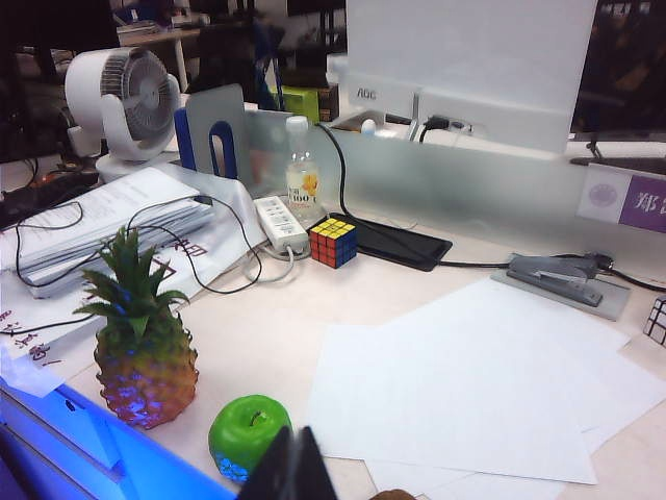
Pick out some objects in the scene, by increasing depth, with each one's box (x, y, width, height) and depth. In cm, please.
1. green apple: [208, 395, 83, 87]; 43.8 cm
2. pineapple: [77, 228, 122, 201]; 48.2 cm
3. white paper sheet: [367, 308, 299, 192]; 55.4 cm
4. stack of papers: [308, 279, 358, 221]; 55.9 cm
5. white paper sheet: [310, 290, 285, 193]; 56.7 cm
6. white paper sheet: [0, 319, 103, 78]; 62.6 cm
7. white paper sheet: [386, 278, 244, 74]; 64.4 cm
8. gray stapler: [507, 256, 96, 51]; 69.9 cm
9. stack of papers: [0, 168, 213, 130]; 74.7 cm
10. rubik's cube: [309, 218, 48, 51]; 76.9 cm
11. white paper sheet: [0, 165, 265, 230]; 80.5 cm
12. black smartphone: [330, 213, 123, 58]; 83.5 cm
13. white power strip: [254, 196, 54, 57]; 84.9 cm
14. white AOC monitor: [347, 0, 249, 152]; 85.2 cm
15. clear plastic bottle: [286, 116, 36, 110]; 88.9 cm
16. white fan: [66, 48, 113, 133]; 99.6 cm

